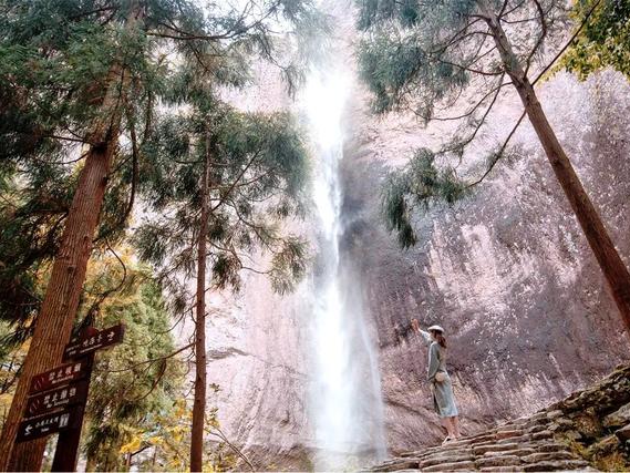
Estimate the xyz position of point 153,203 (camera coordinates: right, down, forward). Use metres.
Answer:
(-2.75, -0.57, 7.35)

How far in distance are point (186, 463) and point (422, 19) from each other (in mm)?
8034

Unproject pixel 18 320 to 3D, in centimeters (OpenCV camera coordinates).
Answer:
(-419, 119, 611)

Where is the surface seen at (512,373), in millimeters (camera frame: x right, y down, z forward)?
(4709, 3281, 10295)

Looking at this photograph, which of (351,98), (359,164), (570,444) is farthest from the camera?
(351,98)

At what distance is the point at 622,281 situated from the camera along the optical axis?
4.30m

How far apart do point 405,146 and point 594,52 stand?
1120cm

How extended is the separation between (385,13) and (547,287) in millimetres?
7435

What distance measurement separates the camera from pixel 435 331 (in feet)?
20.1

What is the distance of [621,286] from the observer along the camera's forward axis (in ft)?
14.1

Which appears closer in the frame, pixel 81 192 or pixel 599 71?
pixel 81 192

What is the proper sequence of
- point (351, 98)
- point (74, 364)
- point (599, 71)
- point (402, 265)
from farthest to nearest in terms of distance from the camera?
1. point (351, 98)
2. point (402, 265)
3. point (599, 71)
4. point (74, 364)

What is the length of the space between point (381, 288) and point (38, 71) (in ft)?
38.5

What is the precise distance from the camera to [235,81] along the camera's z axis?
7.22 m

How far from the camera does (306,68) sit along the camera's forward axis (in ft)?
23.6

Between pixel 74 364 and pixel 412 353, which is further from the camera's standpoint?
pixel 412 353

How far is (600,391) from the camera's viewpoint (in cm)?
443

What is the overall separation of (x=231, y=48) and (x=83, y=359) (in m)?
5.57

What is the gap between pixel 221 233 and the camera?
24.7 ft

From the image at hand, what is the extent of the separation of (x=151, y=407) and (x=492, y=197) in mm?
10476

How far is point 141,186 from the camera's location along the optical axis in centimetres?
692

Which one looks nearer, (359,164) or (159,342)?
(159,342)

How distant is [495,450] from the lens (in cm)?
434
